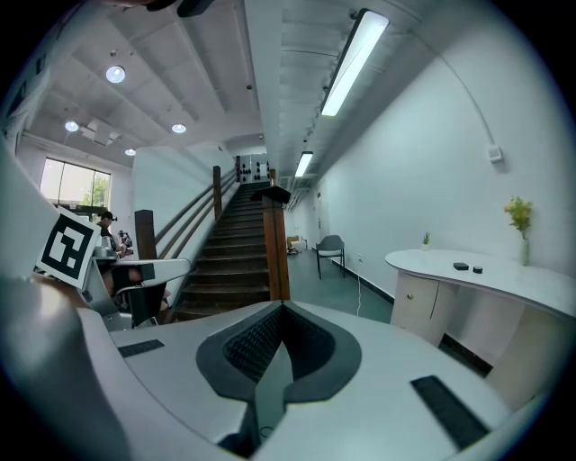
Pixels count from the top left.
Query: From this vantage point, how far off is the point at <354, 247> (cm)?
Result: Its depth is about 190.4 cm.
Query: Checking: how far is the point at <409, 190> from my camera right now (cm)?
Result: It's 87.0 cm away.
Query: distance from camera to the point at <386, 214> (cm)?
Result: Maybe 119.7 cm.
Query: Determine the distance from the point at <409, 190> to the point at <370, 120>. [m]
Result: My estimate is 0.872 m.
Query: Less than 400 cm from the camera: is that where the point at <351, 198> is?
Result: yep
